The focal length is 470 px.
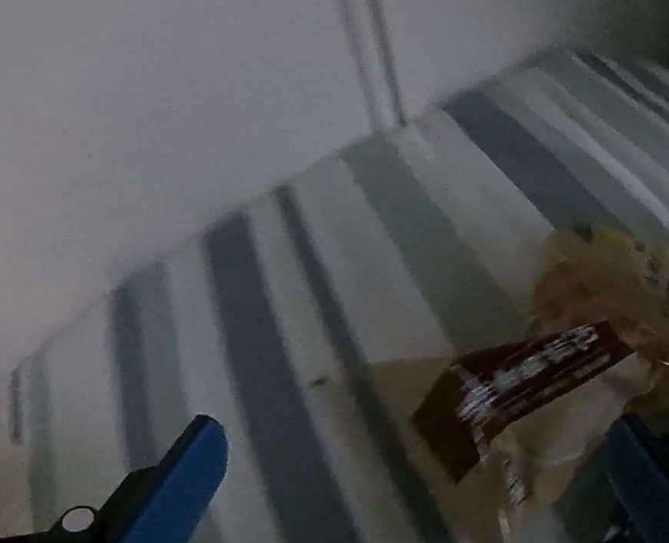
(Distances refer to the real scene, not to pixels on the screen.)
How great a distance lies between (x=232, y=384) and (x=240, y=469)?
1.60 inches

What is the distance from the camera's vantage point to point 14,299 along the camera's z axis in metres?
0.233

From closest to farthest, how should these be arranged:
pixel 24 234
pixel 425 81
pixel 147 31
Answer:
pixel 147 31 < pixel 24 234 < pixel 425 81

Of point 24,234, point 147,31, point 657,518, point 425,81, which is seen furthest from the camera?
point 425,81

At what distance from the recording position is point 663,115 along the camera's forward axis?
9.52 inches

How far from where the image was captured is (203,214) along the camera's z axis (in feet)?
0.880

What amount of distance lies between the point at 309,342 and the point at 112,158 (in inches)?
5.40

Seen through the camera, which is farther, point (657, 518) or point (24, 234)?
point (24, 234)

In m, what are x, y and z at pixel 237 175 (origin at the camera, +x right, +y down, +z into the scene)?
(-0.056, -0.054, 0.263)

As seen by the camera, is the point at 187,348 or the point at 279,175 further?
the point at 279,175

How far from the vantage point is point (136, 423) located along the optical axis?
8.42 inches

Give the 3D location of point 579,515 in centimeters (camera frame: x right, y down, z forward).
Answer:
(8.7, 9.0, 14.0)

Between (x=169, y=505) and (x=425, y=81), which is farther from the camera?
(x=425, y=81)

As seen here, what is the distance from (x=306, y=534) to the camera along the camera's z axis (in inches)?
6.50

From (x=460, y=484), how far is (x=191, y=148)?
20.4cm

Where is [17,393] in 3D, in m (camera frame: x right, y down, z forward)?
(-0.210, 0.074, 0.249)

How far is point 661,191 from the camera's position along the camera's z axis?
209 millimetres

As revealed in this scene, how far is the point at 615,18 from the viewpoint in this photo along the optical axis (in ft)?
0.975

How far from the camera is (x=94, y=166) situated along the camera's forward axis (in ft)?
0.711

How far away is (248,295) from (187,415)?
0.223ft

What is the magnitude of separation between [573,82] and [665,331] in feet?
0.706

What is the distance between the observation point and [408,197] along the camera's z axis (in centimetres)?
24.9

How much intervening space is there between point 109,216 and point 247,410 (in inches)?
5.08
